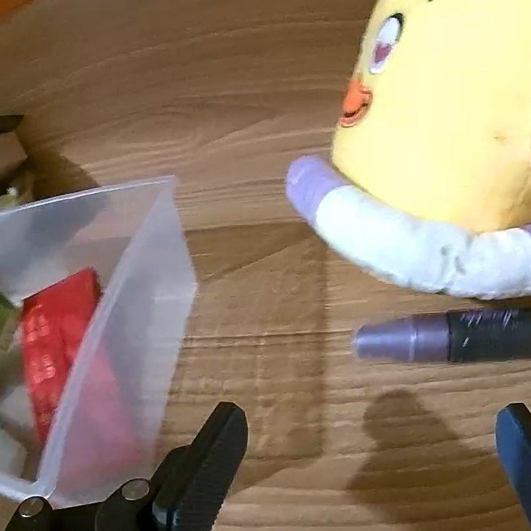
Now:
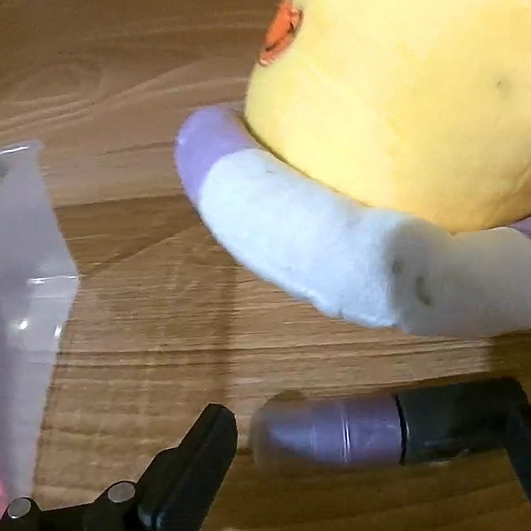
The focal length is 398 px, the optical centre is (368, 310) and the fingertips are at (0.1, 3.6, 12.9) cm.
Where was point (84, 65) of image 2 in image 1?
[181, 116]
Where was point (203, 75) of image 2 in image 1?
[286, 127]
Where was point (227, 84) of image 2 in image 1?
[307, 135]
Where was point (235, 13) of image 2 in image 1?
[306, 77]
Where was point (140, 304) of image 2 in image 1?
[250, 302]
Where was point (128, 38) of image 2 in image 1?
[218, 96]
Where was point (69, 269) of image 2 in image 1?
[190, 278]
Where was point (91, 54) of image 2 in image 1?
[185, 108]
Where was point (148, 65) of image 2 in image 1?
[238, 118]
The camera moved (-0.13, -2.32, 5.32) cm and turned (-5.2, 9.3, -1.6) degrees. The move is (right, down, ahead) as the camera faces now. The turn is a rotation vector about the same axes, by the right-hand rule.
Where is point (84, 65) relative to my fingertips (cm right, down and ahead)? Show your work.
In image 1: (181, 116)
Lens distortion: too large to triangulate
Estimated depth ≈ 16.2 cm
Right of the camera ≈ -17.5 cm
Down from the camera ≈ -15.2 cm
Offset = (right, down, depth) - fingertips = (-17.5, -15.2, 16.2) - (0.1, 3.6, 12.9) = (-17.6, -18.8, 3.3) cm
Between the fingers? no
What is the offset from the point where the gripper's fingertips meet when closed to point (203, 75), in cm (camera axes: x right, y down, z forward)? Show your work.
In image 1: (286, 127)
Lens distortion: too large to triangulate
Estimated depth ≈ 19.3 cm
Right of the camera ≈ -9.9 cm
Down from the camera ≈ -14.1 cm
Offset = (right, down, depth) - fingertips = (-9.9, -14.1, 19.3) - (0.1, 3.6, 12.9) = (-10.0, -17.7, 6.4) cm
Between the fingers? no
